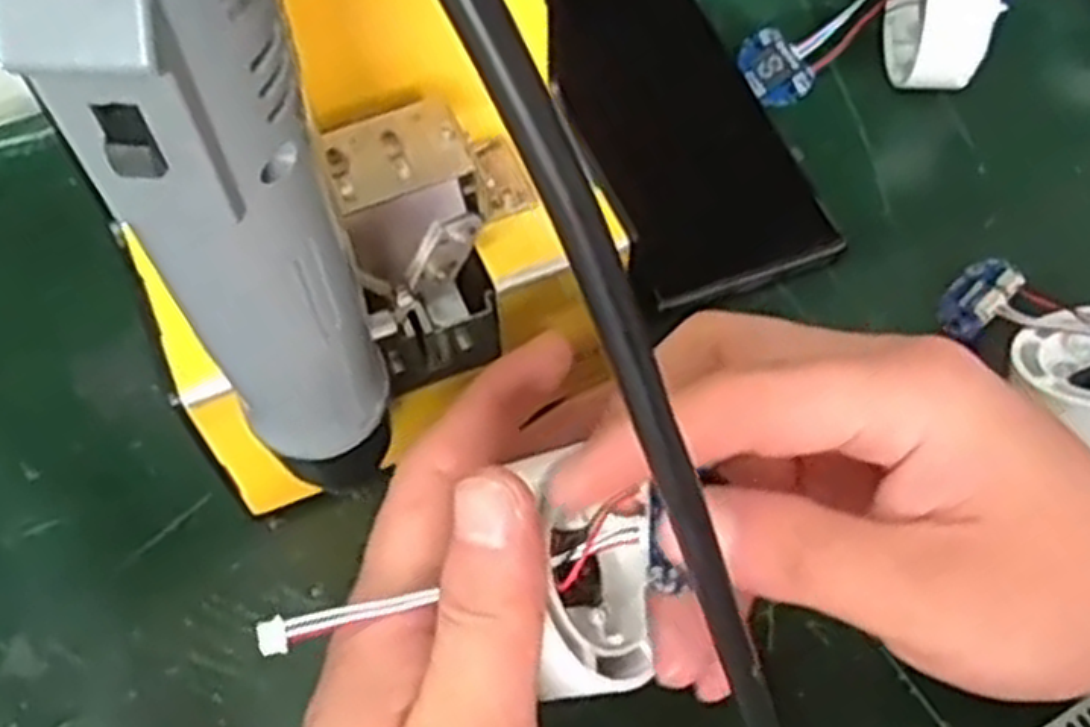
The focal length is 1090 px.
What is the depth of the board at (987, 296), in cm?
35.9
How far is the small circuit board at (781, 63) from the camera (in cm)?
41.6
